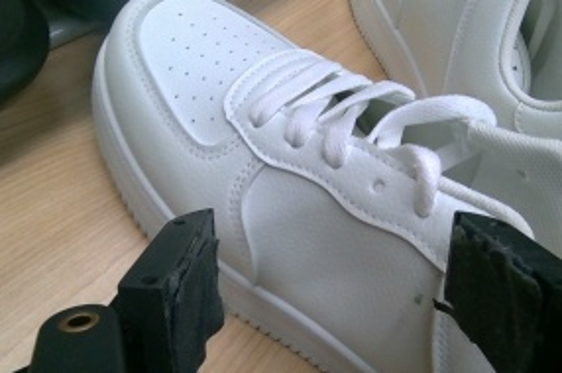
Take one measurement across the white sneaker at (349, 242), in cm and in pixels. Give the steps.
Actual span ≈ 10.6 cm
Edge pixels: (296, 348), (420, 101)
Apparent span = √((420 − 296)² + (348 − 101)²) = 276 px
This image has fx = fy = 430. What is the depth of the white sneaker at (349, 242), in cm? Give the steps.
Depth = focal length × actual span ÷ apparent span = 430 × 10.6 ÷ 276 = 16.5 cm
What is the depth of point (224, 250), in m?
0.160
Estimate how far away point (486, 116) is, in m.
0.147
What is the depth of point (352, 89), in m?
0.158
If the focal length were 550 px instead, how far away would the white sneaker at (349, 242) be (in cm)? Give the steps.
Depth = focal length × actual span ÷ apparent span = 550 × 10.6 ÷ 276 = 21.1 cm
